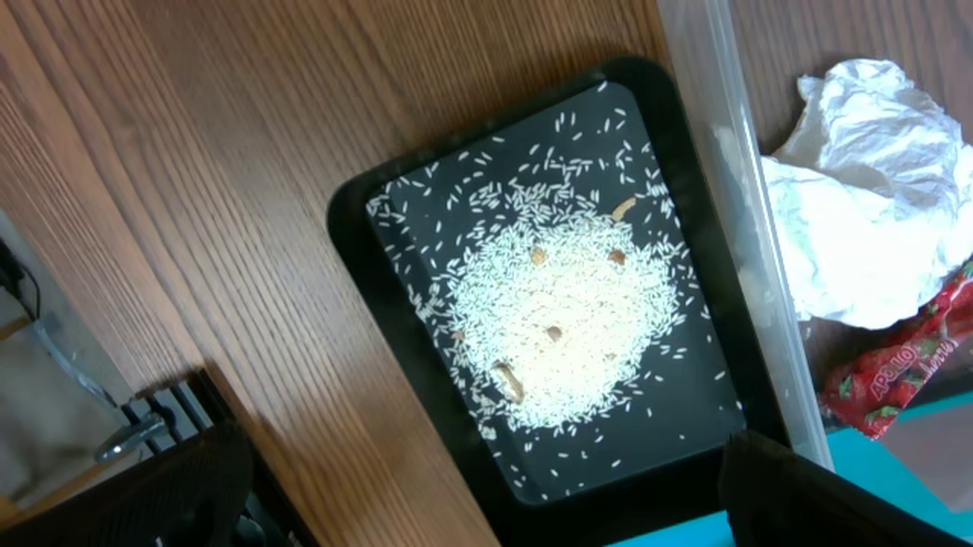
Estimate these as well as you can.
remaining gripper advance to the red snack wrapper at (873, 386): 14.5 centimeters.
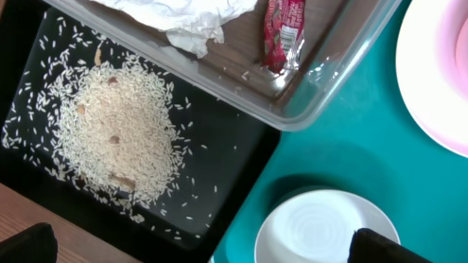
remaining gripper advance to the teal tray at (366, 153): 18.0 centimeters.
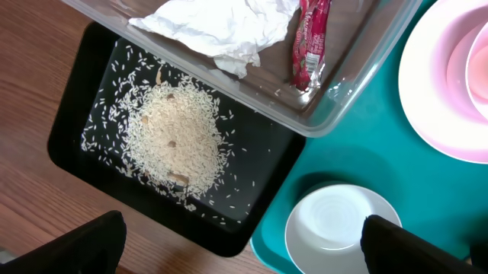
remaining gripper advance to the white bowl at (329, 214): 16.0 centimeters.
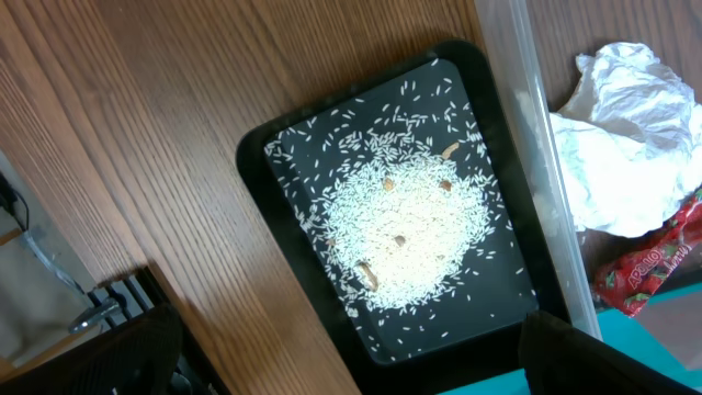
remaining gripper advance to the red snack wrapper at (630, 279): 15.2 centimeters.
